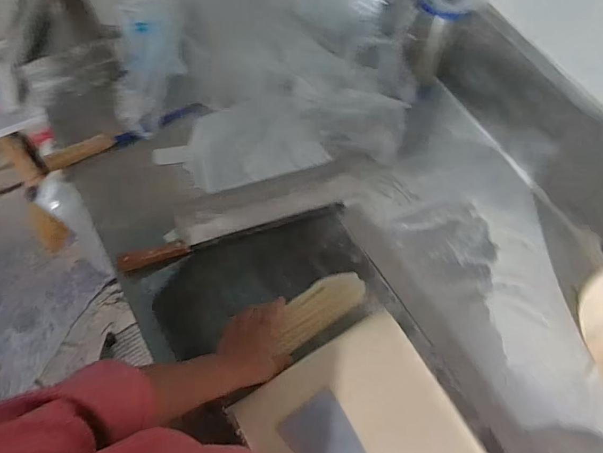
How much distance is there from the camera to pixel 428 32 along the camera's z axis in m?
0.773

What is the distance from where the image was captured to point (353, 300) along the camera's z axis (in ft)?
2.197

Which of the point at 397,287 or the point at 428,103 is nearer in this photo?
the point at 397,287

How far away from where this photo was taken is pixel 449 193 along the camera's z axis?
81.6 cm

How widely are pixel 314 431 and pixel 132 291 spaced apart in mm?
370

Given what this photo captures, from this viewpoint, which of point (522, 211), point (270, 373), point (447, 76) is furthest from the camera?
point (447, 76)

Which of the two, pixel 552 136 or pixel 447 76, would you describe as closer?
pixel 552 136

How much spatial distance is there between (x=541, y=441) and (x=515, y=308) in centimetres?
21.1

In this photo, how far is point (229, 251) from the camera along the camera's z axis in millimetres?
695

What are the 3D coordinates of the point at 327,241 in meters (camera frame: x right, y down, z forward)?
(0.047, 0.027, 0.715)

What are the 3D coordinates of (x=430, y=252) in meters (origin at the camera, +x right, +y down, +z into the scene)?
(0.248, 0.051, 0.762)

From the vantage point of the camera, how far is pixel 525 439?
63.7 cm

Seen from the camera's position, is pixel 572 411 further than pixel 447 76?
No

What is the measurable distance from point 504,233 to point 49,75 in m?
0.995

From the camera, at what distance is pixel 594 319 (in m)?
0.698

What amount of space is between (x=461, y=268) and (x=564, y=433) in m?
0.301

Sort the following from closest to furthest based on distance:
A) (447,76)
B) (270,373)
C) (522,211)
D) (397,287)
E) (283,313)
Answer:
(270,373)
(283,313)
(397,287)
(522,211)
(447,76)

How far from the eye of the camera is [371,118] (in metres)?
0.779

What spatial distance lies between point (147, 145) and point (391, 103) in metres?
0.484

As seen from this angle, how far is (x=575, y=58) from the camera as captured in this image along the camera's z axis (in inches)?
26.14

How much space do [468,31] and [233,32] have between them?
0.463 m

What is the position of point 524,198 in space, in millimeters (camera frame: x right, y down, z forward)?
(459, -57, 821)

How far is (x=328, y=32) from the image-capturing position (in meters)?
0.785
